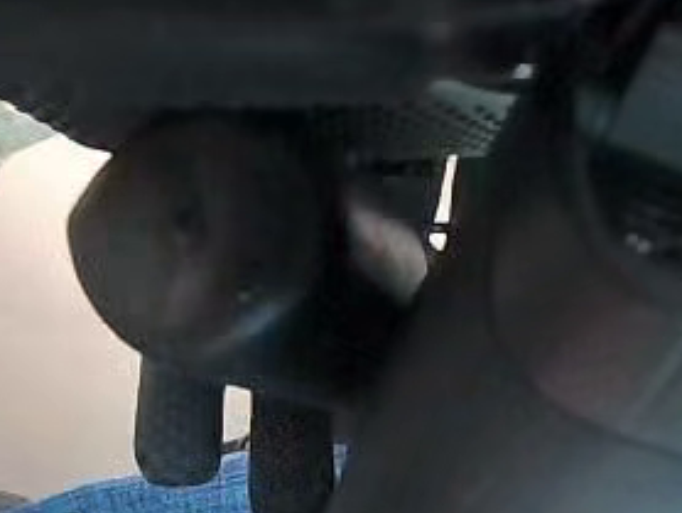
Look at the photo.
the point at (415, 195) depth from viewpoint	85 mm
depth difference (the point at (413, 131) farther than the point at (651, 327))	30 mm
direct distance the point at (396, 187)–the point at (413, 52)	28 mm
